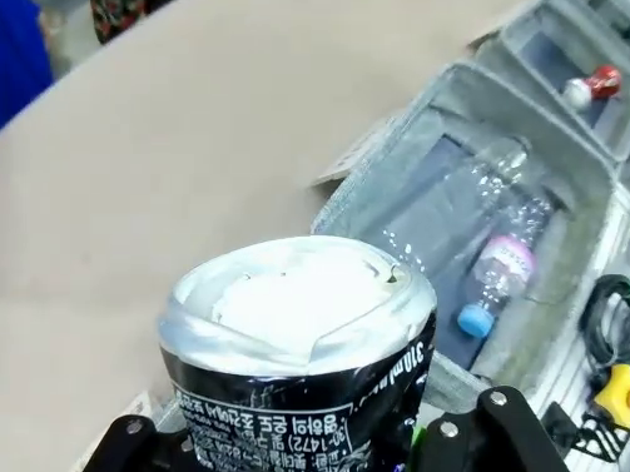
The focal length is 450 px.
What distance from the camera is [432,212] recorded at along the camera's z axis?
0.460 meters

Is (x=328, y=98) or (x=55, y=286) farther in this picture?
(x=328, y=98)

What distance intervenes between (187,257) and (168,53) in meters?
0.241

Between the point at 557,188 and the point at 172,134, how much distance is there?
0.424 m

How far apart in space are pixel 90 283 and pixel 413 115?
33.4cm

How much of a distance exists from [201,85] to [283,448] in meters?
0.445

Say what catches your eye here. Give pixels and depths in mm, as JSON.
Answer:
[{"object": "black can", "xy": [298, 354], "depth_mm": 77}, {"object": "red can", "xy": [606, 80], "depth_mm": 563}]

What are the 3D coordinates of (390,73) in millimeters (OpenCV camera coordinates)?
(91, -196, 520)

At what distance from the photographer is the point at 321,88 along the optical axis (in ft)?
1.605

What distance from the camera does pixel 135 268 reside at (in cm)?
38.1

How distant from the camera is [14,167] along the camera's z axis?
0.384m

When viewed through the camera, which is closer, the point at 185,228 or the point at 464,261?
the point at 185,228

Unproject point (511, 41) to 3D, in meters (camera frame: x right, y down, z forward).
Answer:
(0.289, -0.286, 0.583)

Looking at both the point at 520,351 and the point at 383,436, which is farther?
the point at 520,351

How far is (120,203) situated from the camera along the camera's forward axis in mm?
398

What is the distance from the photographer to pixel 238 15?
503 mm

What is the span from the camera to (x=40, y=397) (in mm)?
324

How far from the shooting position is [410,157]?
0.470 metres
